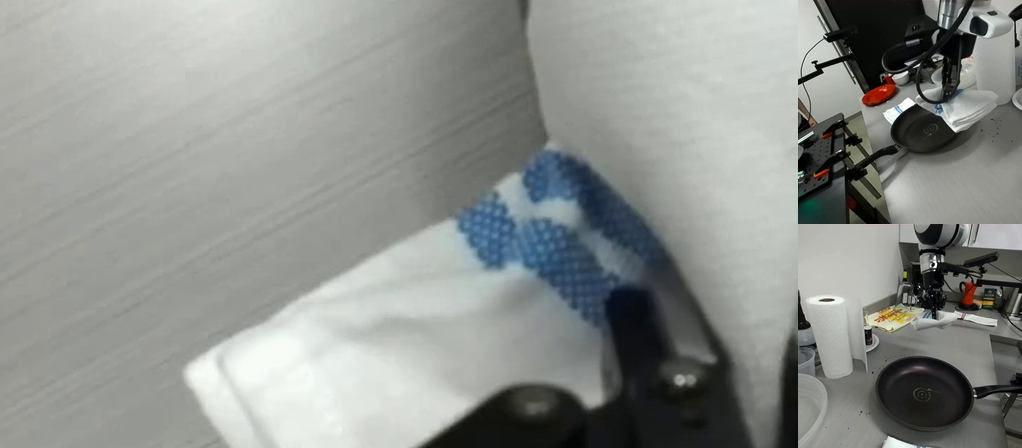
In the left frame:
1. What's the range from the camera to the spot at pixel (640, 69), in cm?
14.1
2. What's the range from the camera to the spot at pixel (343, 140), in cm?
37.7
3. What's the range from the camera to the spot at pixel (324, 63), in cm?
37.8
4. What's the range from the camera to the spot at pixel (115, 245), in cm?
37.7
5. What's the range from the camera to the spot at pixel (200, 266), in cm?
37.6
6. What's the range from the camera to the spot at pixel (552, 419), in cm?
11.6
